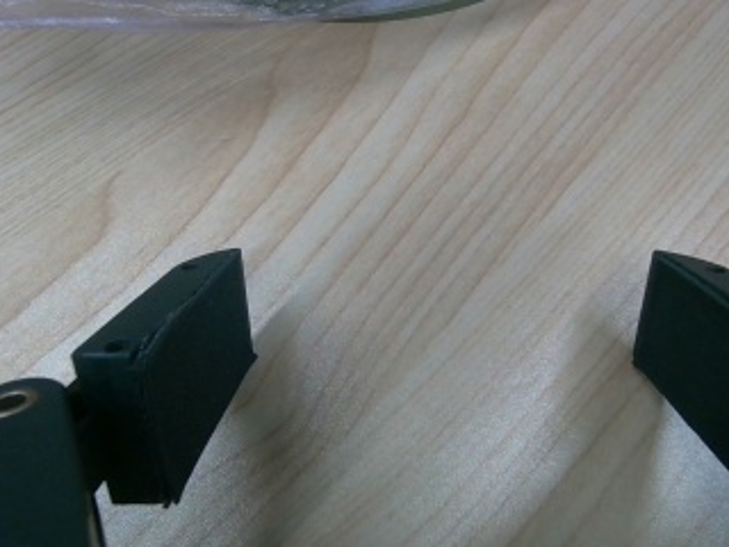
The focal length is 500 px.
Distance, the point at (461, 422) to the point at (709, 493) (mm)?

around 47 millimeters

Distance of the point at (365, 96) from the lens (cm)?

around 13.3 centimeters

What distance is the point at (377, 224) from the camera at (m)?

around 0.116 meters

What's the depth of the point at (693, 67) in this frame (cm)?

around 13.1 centimeters

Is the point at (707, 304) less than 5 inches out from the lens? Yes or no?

yes

